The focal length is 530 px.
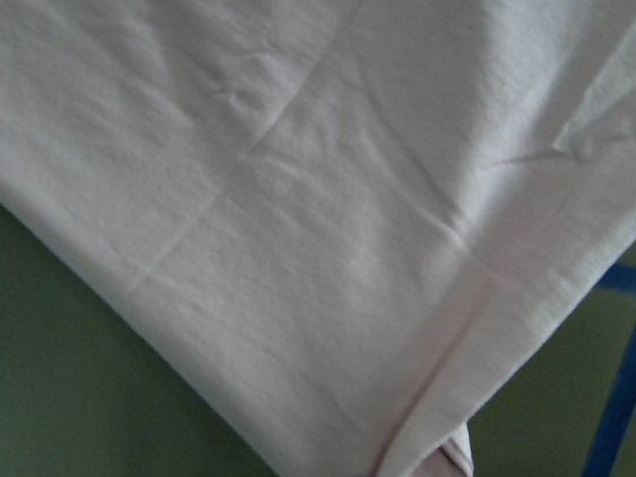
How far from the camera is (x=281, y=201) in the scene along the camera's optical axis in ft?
0.621

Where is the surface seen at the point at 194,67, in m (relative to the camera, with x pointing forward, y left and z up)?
(0.183, 0.043, 0.059)

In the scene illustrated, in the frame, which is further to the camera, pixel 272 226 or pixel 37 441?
pixel 37 441

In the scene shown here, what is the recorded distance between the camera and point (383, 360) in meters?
0.185

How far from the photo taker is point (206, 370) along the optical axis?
0.625ft

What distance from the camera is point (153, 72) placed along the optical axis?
7.28 inches

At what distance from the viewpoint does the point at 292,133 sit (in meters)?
0.186

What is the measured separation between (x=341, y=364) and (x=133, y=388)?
9.2cm

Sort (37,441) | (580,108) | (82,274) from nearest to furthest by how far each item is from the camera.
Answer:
1. (580,108)
2. (82,274)
3. (37,441)

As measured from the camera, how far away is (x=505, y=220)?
0.183 metres

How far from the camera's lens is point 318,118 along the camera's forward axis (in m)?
0.185

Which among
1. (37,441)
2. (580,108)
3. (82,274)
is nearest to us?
(580,108)

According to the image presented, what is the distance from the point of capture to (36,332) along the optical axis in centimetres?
21.7

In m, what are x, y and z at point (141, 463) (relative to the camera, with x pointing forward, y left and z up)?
(0.230, 0.075, -0.095)

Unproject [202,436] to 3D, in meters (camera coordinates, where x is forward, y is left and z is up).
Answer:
(0.223, 0.048, -0.081)

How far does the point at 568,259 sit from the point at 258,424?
12.0cm

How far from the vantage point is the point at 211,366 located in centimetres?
19.0

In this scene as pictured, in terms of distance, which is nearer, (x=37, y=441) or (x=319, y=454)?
(x=319, y=454)

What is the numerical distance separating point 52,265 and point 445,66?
163 mm

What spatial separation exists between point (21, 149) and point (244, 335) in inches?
4.19

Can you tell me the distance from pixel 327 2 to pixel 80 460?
0.693 ft

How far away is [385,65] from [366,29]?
0.013 metres
